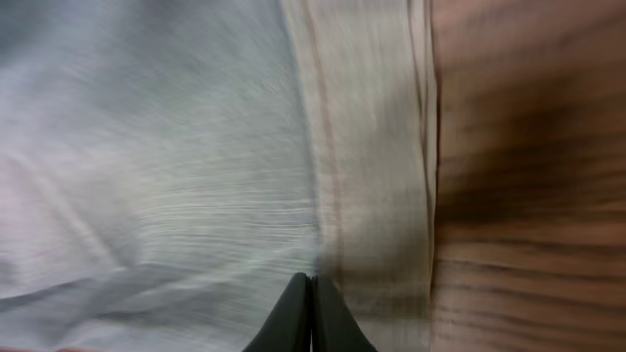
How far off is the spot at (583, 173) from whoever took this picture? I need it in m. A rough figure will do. 0.09 metres
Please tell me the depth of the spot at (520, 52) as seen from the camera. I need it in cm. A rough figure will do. 9 centimetres
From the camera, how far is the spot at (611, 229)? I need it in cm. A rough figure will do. 9 centimetres
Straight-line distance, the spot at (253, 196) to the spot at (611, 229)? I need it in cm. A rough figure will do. 12 centimetres
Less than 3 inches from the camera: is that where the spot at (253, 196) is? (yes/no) no
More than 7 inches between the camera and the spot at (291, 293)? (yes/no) no
